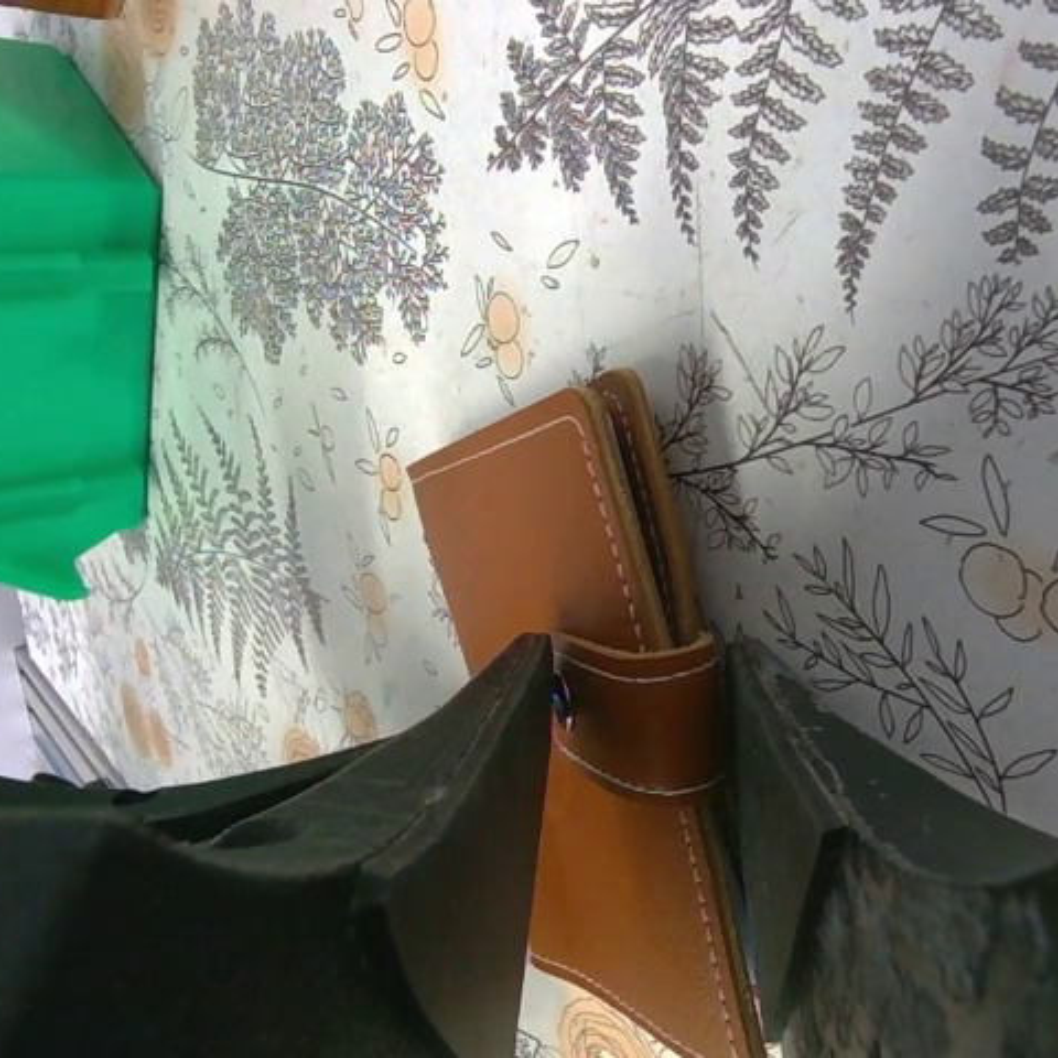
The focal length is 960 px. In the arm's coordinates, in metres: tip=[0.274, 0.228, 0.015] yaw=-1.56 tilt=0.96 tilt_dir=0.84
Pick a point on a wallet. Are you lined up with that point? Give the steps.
Wallet: pixel (556, 538)
Where the gripper would land if it went straight down: (641, 656)
Error right in the image ~ -0.012 m
Error up in the image ~ 0.018 m
Image right, in the arm's axes = (cos(yaw), sin(yaw)) = (cos(-1.56), sin(-1.56)) = (0.011, -1.000)
Image up, in the arm's axes = (-sin(yaw), cos(yaw)) = (1.000, 0.011)
Move = error right * image right + error up * image up = -0.012 * (0.011, -1.000) + 0.018 * (1.000, 0.011) = (0.018, 0.012) m
Target = tip + move = (0.274, 0.228) + (0.018, 0.012) = (0.292, 0.240) m
Length of the move = sqrt(0.018**2 + 0.012**2) = 0.022 m
Lined up (within 0.02 m)? 0.022 >= 0.02, so no
